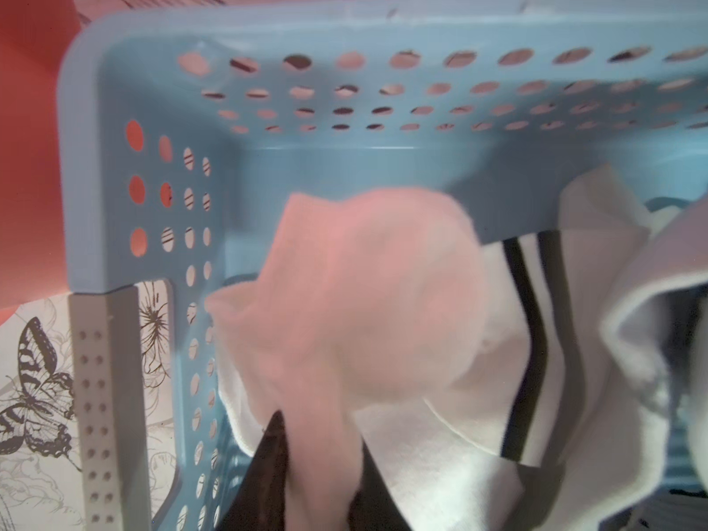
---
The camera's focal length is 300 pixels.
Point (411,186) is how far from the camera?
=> Approx. 0.154 m
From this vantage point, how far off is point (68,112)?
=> Approx. 0.063 m
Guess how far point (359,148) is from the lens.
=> Approx. 0.148 m
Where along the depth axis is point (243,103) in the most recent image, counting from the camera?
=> Approx. 0.102 m
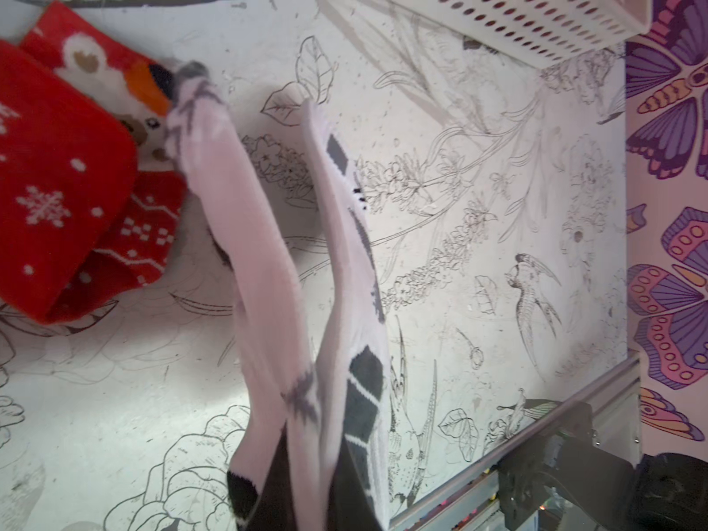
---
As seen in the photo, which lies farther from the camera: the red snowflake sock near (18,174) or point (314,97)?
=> Point (314,97)
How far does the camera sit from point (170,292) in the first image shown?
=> Approx. 0.107 m
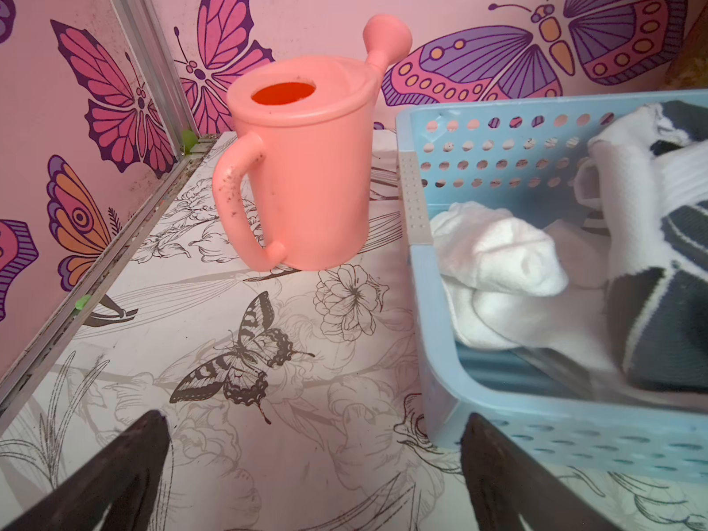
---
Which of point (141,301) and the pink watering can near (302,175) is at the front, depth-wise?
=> The pink watering can near (302,175)
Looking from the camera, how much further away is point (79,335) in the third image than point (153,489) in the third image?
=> Approx. 0.118 m
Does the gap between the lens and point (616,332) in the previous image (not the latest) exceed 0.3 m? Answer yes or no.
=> Yes
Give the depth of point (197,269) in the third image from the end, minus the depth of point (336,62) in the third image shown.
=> -0.070 m
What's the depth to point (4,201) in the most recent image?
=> Approx. 0.211 m
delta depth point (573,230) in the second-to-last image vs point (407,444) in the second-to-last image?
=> Approx. 0.171 m
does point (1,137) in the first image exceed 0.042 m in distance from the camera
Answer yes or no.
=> Yes
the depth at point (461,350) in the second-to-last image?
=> Approx. 0.302 m
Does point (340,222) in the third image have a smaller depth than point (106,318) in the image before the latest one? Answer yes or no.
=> No
